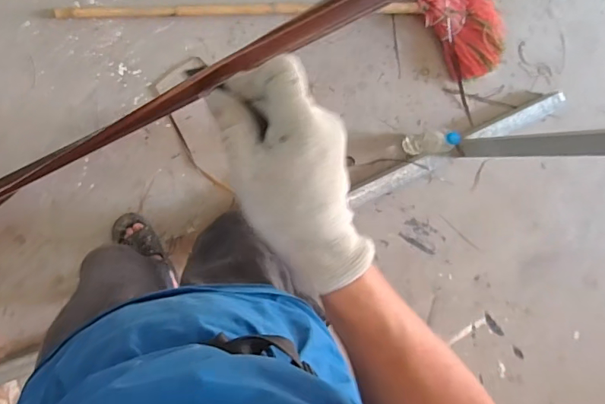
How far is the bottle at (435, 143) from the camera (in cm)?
130.0
